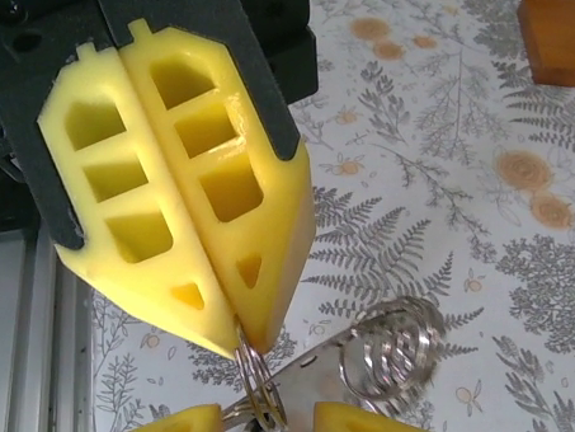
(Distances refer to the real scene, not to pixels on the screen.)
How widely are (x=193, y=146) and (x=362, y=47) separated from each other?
1.376 ft

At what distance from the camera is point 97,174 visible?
3.74 inches

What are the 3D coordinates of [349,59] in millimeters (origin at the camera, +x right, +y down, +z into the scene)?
(58, -146, 472)

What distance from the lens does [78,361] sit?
0.287 meters

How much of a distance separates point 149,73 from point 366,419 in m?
0.075

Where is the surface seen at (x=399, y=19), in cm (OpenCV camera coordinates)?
(11.2, -19.8, 51.4)

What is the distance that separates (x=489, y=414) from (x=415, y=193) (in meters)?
0.159

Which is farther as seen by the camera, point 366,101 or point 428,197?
point 366,101

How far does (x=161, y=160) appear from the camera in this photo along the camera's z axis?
0.093 meters

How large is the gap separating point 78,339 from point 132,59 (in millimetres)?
247

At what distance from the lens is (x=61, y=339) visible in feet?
0.970

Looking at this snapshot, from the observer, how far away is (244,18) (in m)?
0.101

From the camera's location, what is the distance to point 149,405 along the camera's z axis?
26.7 cm

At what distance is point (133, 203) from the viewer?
0.092m

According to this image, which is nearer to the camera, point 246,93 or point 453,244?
point 246,93

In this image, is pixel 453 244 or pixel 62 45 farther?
pixel 453 244

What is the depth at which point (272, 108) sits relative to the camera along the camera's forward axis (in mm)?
97
